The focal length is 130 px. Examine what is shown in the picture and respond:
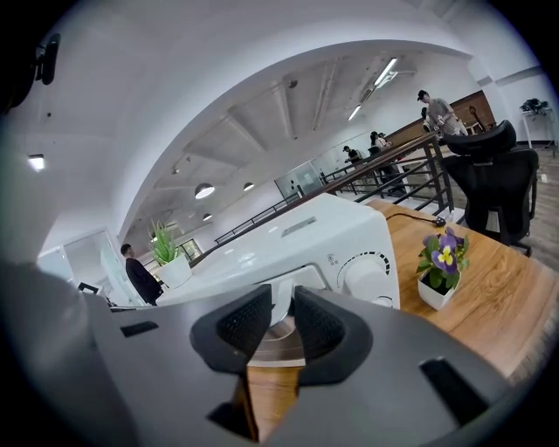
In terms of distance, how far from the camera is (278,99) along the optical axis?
271.2 cm

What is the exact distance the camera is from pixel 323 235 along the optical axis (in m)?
0.113

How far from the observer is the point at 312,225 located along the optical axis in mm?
151

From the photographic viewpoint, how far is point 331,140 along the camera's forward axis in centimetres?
487.3

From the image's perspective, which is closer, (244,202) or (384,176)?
(384,176)

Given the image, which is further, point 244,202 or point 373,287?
point 244,202

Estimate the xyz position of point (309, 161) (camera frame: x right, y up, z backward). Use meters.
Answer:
(1.133, 2.526, -5.221)

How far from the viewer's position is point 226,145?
357.3cm

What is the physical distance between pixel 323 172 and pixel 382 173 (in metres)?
3.123

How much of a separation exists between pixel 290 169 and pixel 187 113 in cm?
482.0

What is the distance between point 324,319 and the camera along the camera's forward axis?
65 mm

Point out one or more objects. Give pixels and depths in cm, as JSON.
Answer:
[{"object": "round notched dial", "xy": [367, 273], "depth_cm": 9.9}]

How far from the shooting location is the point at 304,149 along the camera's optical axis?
5.098 m

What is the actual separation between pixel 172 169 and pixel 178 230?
3.131 m

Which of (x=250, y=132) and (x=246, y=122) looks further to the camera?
(x=250, y=132)

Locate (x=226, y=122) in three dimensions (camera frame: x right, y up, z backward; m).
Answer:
(-1.393, 2.472, -2.688)

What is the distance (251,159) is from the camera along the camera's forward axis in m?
5.233

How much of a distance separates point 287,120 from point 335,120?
7.760 ft
